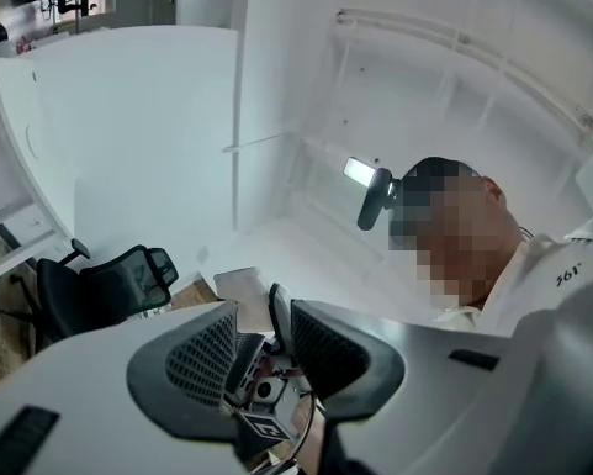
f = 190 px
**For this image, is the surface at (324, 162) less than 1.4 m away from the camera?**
No

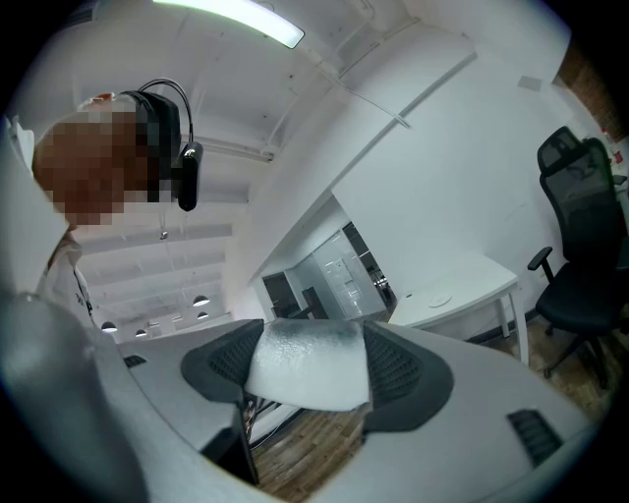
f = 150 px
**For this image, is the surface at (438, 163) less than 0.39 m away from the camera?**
No

